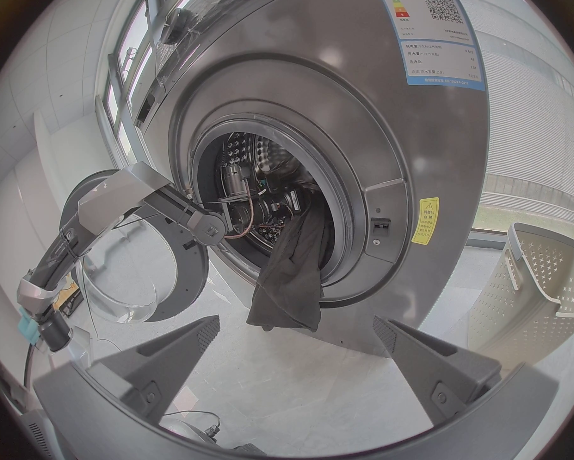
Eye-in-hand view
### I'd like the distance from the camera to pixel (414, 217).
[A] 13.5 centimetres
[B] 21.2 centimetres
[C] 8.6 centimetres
A

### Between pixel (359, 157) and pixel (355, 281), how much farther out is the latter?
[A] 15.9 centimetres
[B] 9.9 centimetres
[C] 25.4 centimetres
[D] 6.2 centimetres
B

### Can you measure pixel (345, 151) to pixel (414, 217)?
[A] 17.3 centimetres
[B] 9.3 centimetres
B

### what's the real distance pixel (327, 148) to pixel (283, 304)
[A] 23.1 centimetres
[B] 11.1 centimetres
A

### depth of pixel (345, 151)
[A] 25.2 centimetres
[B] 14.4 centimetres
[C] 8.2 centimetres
B

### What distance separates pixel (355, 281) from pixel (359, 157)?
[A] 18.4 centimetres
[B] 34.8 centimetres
A

